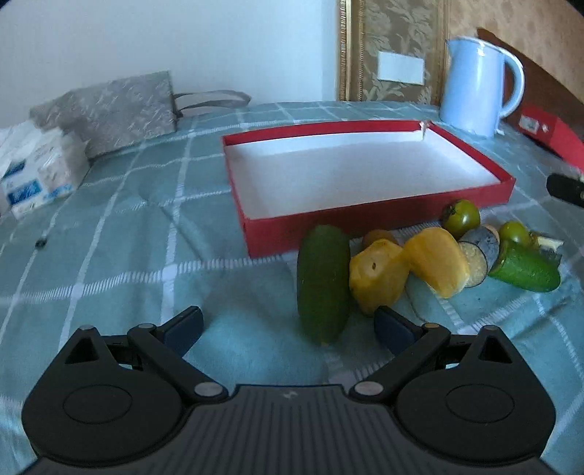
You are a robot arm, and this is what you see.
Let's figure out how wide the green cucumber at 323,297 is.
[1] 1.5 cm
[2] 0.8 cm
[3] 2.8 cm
3
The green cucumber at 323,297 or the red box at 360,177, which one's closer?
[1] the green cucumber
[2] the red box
1
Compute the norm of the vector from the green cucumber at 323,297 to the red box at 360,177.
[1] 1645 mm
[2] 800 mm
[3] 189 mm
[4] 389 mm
3
